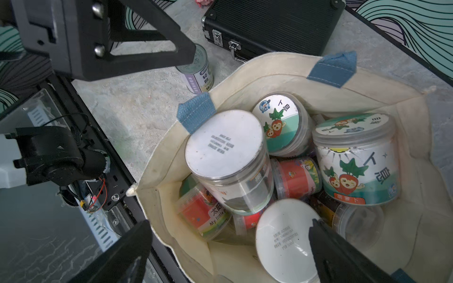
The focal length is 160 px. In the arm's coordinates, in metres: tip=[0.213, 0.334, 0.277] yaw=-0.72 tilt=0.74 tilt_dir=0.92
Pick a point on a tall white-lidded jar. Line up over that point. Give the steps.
Tall white-lidded jar: pixel (224, 144)
Spot straight below the gripper: (236, 209)
Gap right in the image ≈ -0.011 m
Gap up in the image ≈ 0.062 m
Image right, in the arm's axes = (cos(yaw), sin(yaw)) = (cos(-0.72), sin(-0.72)) = (0.752, -0.659)
Image up, in the arm's axes = (-sin(yaw), cos(yaw)) = (0.659, 0.752)
Move = gap right · image right + gap up · image up = -0.011 · (0.752, -0.659) + 0.062 · (0.659, 0.752) = (0.033, 0.054) m
Target = tip + move = (0.213, 0.334) + (0.033, 0.054) = (0.246, 0.388) m
Length of the move = √(0.033² + 0.054²) = 0.063 m
Already lined up (within 0.02 m)? 0.063 ≥ 0.02, so no
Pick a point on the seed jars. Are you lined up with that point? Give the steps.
Seed jars: pixel (357, 166)
Spot straight below the gripper: (236, 209)
Gap right in the image ≈ 0.138 m
Gap up in the image ≈ 0.046 m
Image right, in the arm's axes = (cos(yaw), sin(yaw)) = (cos(-0.72), sin(-0.72)) = (0.752, -0.659)
Image up, in the arm's axes = (-sin(yaw), cos(yaw)) = (0.659, 0.752)
Move = gap right · image right + gap up · image up = 0.138 · (0.752, -0.659) + 0.046 · (0.659, 0.752) = (0.134, -0.056) m
Target = tip + move = (0.213, 0.334) + (0.134, -0.056) = (0.347, 0.278) m
Length of the move = √(0.134² + (-0.056)²) = 0.145 m
Lined up (within 0.02 m)? 0.145 ≥ 0.02, so no
